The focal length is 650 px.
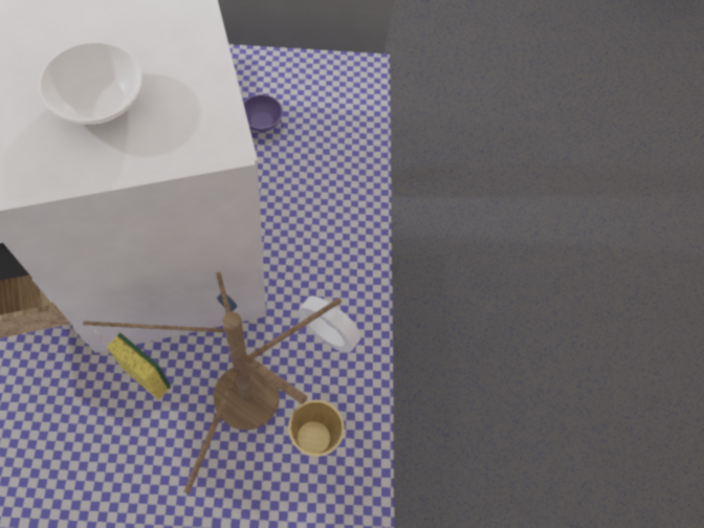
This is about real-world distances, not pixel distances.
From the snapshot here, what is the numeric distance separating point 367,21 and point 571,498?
1.436m

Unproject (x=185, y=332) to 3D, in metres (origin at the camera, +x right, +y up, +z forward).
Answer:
(-0.292, -0.121, 1.133)

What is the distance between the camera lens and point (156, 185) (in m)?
0.715

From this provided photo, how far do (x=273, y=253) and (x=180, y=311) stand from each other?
0.241m

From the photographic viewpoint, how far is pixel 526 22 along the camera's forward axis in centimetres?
273.8

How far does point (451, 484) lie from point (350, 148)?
1.086 m

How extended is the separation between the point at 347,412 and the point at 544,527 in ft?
3.541

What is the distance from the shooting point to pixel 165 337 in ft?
3.705

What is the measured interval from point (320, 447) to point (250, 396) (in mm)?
179

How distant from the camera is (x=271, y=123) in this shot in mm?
1344

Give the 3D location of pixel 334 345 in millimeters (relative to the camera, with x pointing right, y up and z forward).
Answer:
(-28, -130, 1052)

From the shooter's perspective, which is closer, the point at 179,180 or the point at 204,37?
the point at 179,180

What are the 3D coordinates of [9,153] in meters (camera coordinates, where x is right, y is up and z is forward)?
(-0.382, 0.124, 0.707)

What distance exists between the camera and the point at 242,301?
3.525 ft

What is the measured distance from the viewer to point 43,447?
1031 millimetres

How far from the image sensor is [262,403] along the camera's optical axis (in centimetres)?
108.5

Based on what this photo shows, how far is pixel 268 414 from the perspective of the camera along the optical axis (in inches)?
42.46

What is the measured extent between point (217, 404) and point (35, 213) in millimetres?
493

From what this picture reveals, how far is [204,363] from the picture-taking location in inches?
44.03
